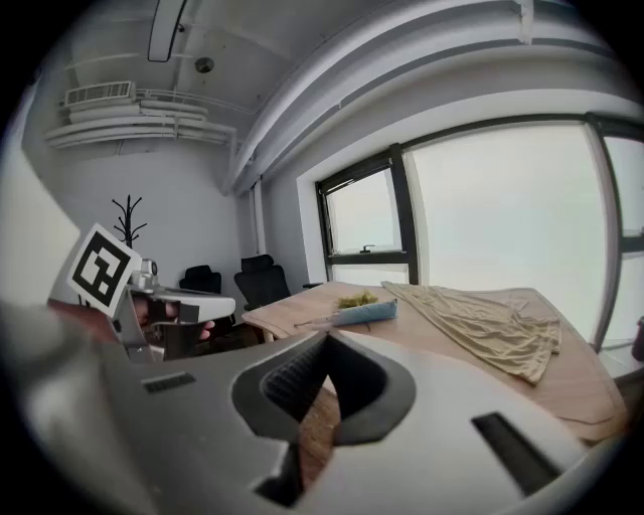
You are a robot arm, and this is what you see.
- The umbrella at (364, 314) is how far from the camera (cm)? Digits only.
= 55.2
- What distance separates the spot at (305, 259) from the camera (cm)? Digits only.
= 151.3
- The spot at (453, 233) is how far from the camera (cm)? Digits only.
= 90.7
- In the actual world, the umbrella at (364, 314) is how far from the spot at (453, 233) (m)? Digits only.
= 0.929
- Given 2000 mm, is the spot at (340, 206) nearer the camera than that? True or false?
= True
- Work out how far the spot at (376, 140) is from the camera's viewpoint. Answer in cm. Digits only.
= 94.6
